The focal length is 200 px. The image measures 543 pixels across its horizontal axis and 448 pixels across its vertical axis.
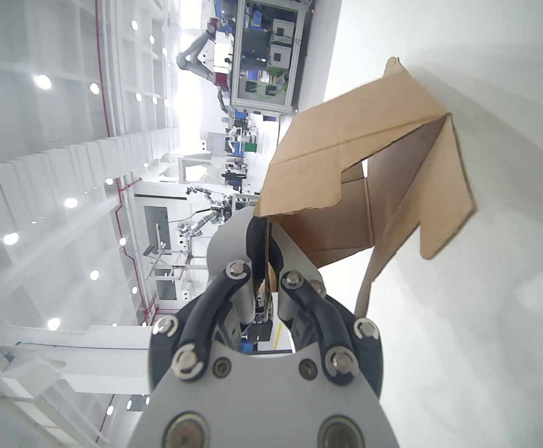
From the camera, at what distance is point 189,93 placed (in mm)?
7207

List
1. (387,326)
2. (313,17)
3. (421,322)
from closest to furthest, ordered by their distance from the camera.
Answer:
(421,322)
(387,326)
(313,17)

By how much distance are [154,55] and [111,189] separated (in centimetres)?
478.8

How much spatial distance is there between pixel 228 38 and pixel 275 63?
1023 mm

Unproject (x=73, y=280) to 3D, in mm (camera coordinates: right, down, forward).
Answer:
(-5422, 1511, 5416)

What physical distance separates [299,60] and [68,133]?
655.3 centimetres

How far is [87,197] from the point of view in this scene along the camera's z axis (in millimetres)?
5826

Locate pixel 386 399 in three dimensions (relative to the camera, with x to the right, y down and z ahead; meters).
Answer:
(0.128, 0.182, 0.199)

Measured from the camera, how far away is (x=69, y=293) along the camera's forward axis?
5278 mm

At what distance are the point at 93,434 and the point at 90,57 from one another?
34.141 feet

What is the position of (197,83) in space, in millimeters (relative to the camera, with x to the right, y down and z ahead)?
(-2406, -5116, 7055)

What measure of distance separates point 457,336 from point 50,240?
7434mm

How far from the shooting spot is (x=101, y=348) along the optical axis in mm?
4406

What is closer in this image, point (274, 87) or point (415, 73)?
point (415, 73)

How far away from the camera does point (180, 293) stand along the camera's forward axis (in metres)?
7.46

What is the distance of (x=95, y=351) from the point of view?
14.229 ft

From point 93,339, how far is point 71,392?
61.37 inches

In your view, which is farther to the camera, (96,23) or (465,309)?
(96,23)

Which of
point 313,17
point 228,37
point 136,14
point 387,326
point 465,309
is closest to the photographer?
point 465,309

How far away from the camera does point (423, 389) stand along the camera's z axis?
16.0 centimetres

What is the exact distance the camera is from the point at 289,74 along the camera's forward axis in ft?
8.24

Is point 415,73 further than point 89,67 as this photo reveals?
No

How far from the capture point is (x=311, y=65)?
7.381ft
